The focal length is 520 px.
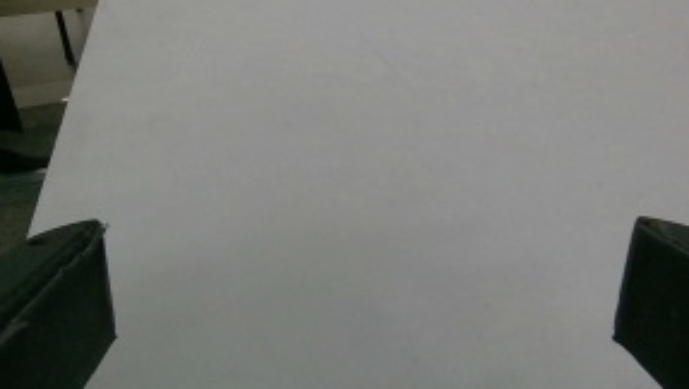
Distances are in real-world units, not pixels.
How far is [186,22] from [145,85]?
0.07 m

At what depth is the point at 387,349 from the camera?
146mm

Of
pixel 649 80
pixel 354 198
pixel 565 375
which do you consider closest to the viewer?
pixel 565 375

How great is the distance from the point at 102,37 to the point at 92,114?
0.07 meters

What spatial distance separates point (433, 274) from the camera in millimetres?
166

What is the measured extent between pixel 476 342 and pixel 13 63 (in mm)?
1350

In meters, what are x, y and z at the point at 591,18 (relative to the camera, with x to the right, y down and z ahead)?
(0.142, -0.102, 0.310)

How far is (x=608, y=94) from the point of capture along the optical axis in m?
0.25

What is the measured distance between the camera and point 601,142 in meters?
0.22

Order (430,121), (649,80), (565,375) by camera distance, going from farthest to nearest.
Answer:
(649,80) > (430,121) > (565,375)

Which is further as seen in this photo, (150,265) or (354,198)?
(354,198)

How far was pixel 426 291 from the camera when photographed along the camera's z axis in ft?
0.53

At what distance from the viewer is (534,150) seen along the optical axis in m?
0.22

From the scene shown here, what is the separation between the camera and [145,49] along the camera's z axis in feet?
0.86

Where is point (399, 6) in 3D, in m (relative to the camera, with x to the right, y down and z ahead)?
(0.032, -0.111, 0.312)

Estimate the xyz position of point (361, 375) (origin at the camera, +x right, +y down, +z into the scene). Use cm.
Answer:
(0.4, 4.8, 13.9)

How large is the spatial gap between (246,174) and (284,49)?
98mm

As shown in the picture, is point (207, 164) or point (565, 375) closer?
point (565, 375)

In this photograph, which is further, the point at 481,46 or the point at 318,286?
the point at 481,46

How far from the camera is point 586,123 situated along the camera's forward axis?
23.1 cm

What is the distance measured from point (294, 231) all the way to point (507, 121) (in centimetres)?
11.2

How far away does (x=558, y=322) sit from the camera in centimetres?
15.5

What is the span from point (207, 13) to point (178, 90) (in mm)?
81
